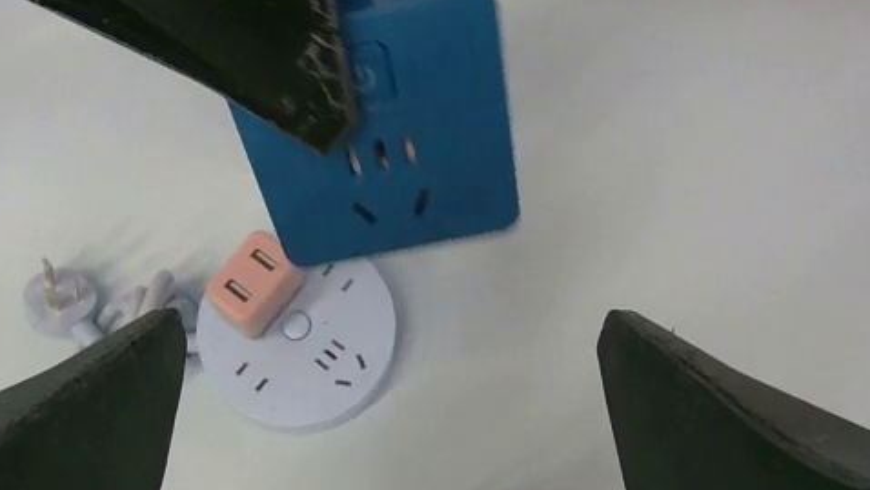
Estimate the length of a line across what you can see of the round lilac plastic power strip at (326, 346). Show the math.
Physical span ≈ 10.7 cm
Opposite edges: (215, 379), (395, 326)
Span in pixels = √((395 − 215)² + (379 − 326)²) = 188 px
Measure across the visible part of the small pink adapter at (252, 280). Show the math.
Physical span ≈ 3.8 cm
Opposite edges: (229, 261), (284, 306)
Span in pixels = √((284 − 229)² + (306 − 261)²) = 71 px
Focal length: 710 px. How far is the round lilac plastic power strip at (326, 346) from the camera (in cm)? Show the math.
Distance = focal length × physical span ÷ span in pixels = 710 × 10.7 ÷ 188 = 40.4 cm
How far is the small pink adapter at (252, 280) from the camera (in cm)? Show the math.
Distance = focal length × physical span ÷ span in pixels = 710 × 3.8 ÷ 71 = 38.0 cm
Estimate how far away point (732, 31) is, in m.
0.501
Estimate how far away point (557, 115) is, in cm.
48.0
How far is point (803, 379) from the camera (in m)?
0.416
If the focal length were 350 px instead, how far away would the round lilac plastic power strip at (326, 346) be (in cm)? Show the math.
Distance = focal length × physical span ÷ span in pixels = 350 × 10.7 ÷ 188 = 19.9 cm
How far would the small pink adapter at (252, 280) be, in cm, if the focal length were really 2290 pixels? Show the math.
Distance = focal length × physical span ÷ span in pixels = 2290 × 3.8 ÷ 71 = 122.6 cm
